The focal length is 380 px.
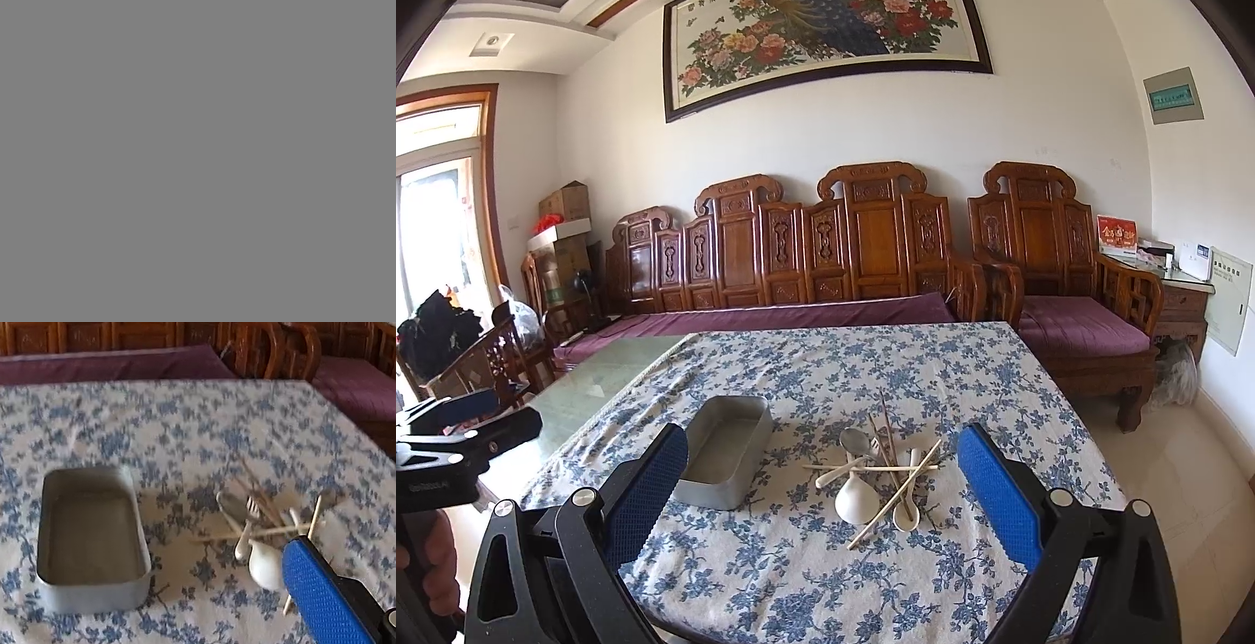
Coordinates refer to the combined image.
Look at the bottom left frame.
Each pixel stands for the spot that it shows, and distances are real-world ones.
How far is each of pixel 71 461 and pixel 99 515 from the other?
147 mm

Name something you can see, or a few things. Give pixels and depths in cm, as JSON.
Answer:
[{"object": "empty grey metal tin", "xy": [93, 543], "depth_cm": 46.8}]

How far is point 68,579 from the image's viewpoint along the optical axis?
418mm

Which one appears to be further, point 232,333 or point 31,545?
point 232,333

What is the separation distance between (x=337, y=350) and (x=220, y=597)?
157.4 centimetres

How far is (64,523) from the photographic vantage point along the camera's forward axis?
0.489 m

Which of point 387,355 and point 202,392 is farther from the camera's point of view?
point 387,355

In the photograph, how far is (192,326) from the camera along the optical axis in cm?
147.2

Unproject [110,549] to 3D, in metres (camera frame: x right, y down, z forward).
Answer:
(-0.110, 0.086, 0.466)

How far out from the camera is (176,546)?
48.8 centimetres

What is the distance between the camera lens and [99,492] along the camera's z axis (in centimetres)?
53.7

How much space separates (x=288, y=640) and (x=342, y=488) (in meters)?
0.325

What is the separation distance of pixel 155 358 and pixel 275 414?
711 millimetres

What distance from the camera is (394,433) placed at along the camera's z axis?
1.241m

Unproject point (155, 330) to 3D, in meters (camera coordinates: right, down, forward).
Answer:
(-0.166, -0.621, 1.439)

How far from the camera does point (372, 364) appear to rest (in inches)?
62.94

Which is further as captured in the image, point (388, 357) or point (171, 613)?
point (388, 357)

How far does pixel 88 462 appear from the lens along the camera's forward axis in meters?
0.609
